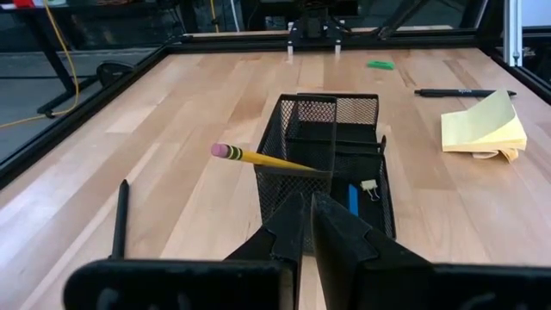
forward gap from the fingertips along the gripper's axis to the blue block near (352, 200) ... 141 mm
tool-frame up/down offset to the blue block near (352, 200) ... down 73 mm
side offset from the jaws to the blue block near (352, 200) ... right 61 mm
